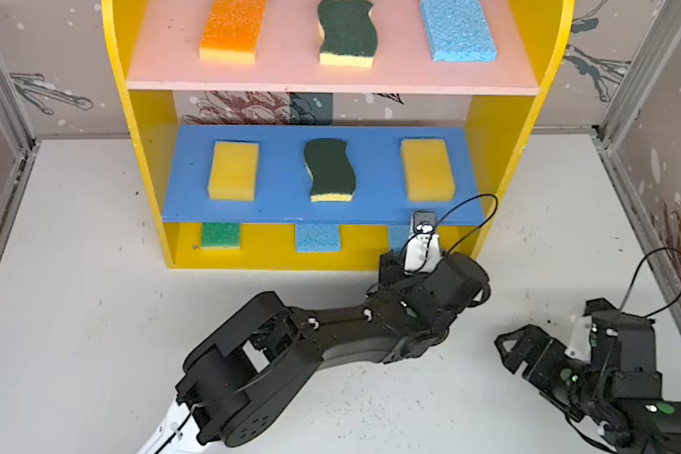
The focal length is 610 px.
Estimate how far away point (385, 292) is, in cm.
79.6
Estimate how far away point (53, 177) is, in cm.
117.3
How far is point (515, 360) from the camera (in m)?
0.789
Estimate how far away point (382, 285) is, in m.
0.924
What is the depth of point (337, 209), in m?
0.936
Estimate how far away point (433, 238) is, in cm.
86.2
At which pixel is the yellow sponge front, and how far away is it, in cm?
(430, 177), 94.3 cm
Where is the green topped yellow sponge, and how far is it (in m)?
(216, 235), 1.051 m
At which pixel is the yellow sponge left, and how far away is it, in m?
(232, 178), 0.945 m
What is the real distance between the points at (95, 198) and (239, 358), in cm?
63.7
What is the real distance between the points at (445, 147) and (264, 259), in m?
0.349
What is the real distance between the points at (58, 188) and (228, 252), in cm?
36.9
